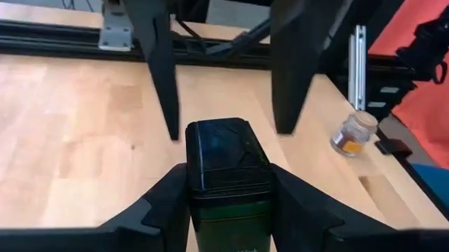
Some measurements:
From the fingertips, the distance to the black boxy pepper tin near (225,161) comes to 15 millimeters.
